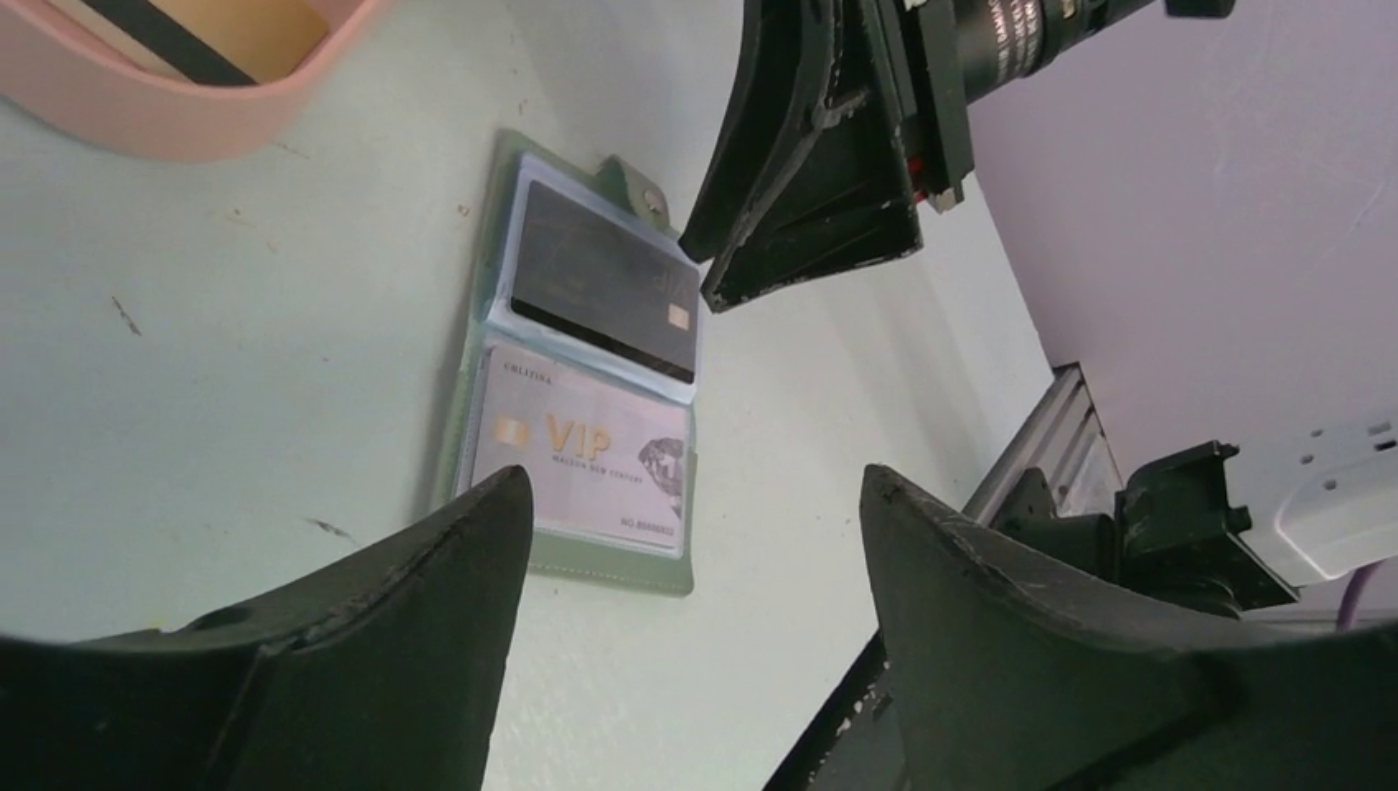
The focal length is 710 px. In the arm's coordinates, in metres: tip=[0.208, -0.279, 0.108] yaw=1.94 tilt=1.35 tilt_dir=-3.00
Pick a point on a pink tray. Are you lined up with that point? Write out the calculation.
Pink tray: at (142, 114)
Where the gripper would land, going straight down: (463, 542)
Error right in the picture ≈ -0.104 m
Error up in the picture ≈ 0.080 m
Picture right, in the arm's axes = (cos(yaw), sin(yaw)) = (cos(1.94), sin(1.94)) = (-0.361, 0.933)
Picture up, in the arm's axes = (-sin(yaw), cos(yaw)) = (-0.933, -0.361)
Move = error right * picture right + error up * picture up = -0.104 * (-0.361, 0.933) + 0.080 * (-0.933, -0.361) = (-0.037, -0.126) m
Goal = tip + move = (0.208, -0.279) + (-0.037, -0.126) = (0.171, -0.405) m
Length of the move = sqrt((-0.037)^2 + (-0.126)^2) = 0.131 m
Lined up (within 0.02 m)? 0.131 >= 0.02, so no
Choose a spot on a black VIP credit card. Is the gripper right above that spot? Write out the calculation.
Black VIP credit card: at (604, 287)
Where the gripper would land, going straight down: (463, 542)
Error right in the picture ≈ 0.035 m
Error up in the picture ≈ 0.097 m
Picture right, in the arm's axes = (cos(yaw), sin(yaw)) = (cos(1.94), sin(1.94)) = (-0.361, 0.933)
Picture up, in the arm's axes = (-sin(yaw), cos(yaw)) = (-0.933, -0.361)
Move = error right * picture right + error up * picture up = 0.035 * (-0.361, 0.933) + 0.097 * (-0.933, -0.361) = (-0.103, -0.002) m
Goal = tip + move = (0.208, -0.279) + (-0.103, -0.002) = (0.105, -0.281) m
Length of the move = sqrt((-0.103)^2 + (-0.002)^2) = 0.103 m
Lined up (within 0.02 m)? 0.103 >= 0.02, so no
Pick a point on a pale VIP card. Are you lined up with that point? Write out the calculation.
Pale VIP card: at (594, 437)
Where the gripper would land, going straight down: (463, 542)
Error right in the picture ≈ 0.039 m
Error up in the picture ≈ 0.041 m
Picture right, in the arm's axes = (cos(yaw), sin(yaw)) = (cos(1.94), sin(1.94)) = (-0.361, 0.933)
Picture up, in the arm's axes = (-sin(yaw), cos(yaw)) = (-0.933, -0.361)
Move = error right * picture right + error up * picture up = 0.039 * (-0.361, 0.933) + 0.041 * (-0.933, -0.361) = (-0.052, 0.022) m
Goal = tip + move = (0.208, -0.279) + (-0.052, 0.022) = (0.156, -0.257) m
Length of the move = sqrt((-0.052)^2 + 0.022^2) = 0.056 m
Lined up (within 0.02 m)? 0.056 >= 0.02, so no
